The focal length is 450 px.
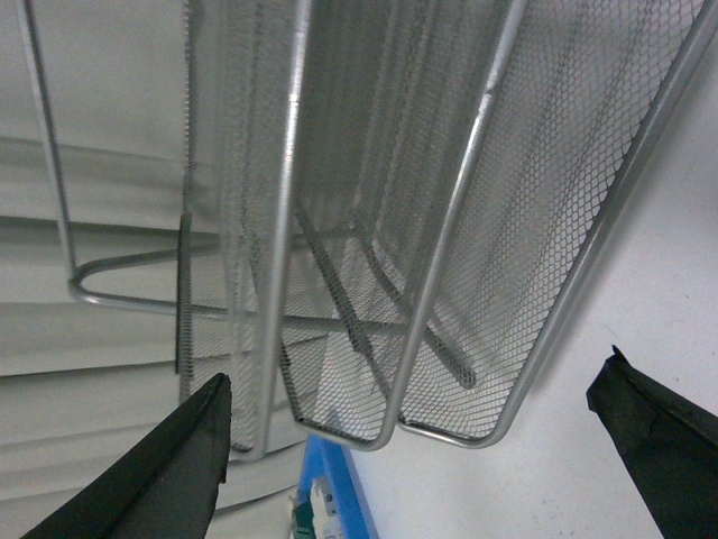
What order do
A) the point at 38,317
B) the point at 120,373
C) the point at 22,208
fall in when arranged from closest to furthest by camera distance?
the point at 22,208 < the point at 38,317 < the point at 120,373

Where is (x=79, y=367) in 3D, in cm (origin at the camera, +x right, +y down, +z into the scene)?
(-31.1, 10.3, 49.2)

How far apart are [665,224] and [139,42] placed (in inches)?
15.71

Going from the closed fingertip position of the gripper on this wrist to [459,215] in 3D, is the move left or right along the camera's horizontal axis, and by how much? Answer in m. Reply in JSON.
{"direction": "right", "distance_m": 0.026}

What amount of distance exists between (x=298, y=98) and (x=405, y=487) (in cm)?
38.9

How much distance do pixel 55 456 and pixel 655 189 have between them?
663mm

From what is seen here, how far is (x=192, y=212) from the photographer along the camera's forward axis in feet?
1.335

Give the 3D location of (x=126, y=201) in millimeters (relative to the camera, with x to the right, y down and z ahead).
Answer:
(-222, -70, 421)

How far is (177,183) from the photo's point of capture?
1.440ft

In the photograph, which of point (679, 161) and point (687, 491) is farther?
point (679, 161)

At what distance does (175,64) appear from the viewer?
38.7 centimetres

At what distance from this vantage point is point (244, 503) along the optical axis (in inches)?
29.43

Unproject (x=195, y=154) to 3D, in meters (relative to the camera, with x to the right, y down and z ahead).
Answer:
(-0.159, -0.117, 0.432)

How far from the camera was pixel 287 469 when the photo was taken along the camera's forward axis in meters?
0.753

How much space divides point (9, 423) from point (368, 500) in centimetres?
40.8

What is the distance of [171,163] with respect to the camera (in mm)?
428

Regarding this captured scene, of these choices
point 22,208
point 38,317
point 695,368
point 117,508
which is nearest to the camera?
point 117,508

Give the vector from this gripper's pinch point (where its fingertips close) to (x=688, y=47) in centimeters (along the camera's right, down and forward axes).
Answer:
(9.6, -9.4, 3.9)

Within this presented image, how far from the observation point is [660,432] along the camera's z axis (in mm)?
81

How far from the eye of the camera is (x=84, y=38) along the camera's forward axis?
0.351 m

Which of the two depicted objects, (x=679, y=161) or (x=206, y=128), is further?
(x=206, y=128)

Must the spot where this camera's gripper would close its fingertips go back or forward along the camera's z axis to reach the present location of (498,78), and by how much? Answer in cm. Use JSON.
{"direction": "forward", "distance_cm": 2.6}

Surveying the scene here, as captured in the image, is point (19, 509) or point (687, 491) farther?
point (19, 509)

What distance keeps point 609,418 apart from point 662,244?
129 millimetres

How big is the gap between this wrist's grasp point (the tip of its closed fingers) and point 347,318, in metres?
0.201

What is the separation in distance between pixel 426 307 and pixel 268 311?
0.062 meters

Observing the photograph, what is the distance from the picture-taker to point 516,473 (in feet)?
0.900
